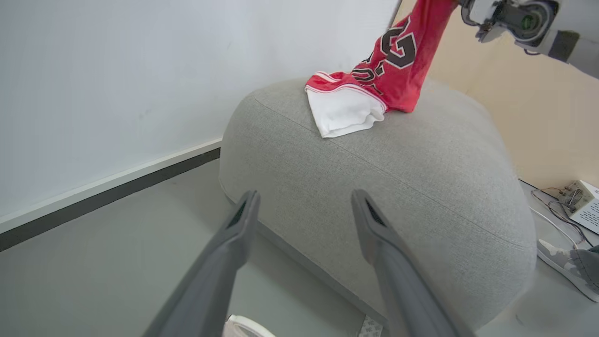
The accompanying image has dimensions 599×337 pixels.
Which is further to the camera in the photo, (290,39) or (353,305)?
(290,39)

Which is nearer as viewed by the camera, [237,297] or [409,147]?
[409,147]

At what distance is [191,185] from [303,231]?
0.393m

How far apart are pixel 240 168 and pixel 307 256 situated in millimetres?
209

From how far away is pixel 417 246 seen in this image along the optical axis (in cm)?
30.7

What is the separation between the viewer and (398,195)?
0.315 metres

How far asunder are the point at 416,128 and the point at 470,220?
17.6 cm

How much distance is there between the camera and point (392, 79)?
388 millimetres

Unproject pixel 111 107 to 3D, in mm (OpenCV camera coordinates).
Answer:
(-366, -136, 427)

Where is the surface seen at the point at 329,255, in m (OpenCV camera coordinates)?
(0.051, 0.134, 0.394)

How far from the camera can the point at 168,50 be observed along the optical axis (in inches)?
18.10

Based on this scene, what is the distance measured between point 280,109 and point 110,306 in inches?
17.46

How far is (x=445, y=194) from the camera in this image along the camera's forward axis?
30.8cm

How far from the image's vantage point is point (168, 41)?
1.474 ft

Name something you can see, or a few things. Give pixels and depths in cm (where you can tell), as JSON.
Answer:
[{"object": "jersey", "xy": [398, 70], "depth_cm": 38.0}, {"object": "shoe", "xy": [566, 261]}, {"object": "seat", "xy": [398, 177], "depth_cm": 32.1}, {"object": "small white box", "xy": [585, 206]}]

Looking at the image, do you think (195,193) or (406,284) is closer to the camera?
(406,284)

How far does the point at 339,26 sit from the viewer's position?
3.042ft

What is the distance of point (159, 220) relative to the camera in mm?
524
